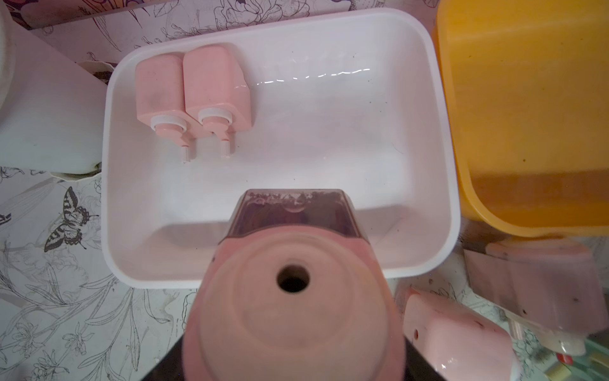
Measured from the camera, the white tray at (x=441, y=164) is 186 mm away.
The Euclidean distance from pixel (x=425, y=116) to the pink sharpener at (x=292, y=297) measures 209 mm.
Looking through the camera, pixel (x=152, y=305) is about 278 mm away.
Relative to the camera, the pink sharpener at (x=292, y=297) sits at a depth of 57 mm.
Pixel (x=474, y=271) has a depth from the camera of 227 mm.
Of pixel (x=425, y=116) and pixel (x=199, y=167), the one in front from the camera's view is pixel (x=425, y=116).
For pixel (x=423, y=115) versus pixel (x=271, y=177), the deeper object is pixel (x=271, y=177).
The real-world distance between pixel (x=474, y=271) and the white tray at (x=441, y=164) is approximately 128 mm.
